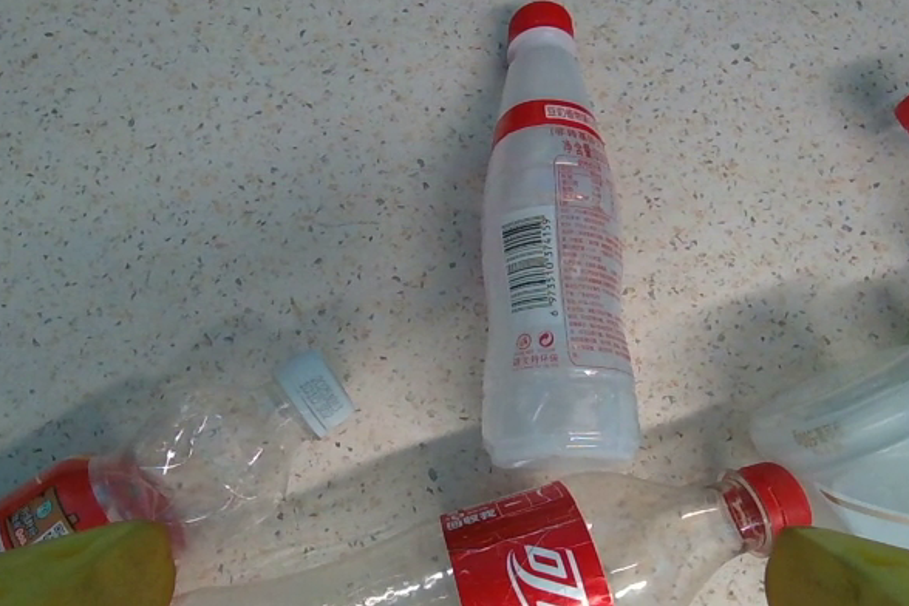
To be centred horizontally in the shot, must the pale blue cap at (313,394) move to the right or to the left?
right

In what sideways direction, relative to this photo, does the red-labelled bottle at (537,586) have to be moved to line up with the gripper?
left

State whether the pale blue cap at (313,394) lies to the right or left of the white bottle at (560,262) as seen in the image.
left

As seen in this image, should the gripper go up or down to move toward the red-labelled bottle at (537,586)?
down

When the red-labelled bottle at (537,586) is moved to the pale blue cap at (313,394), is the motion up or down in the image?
up

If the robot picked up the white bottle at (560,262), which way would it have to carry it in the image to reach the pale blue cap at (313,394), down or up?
down

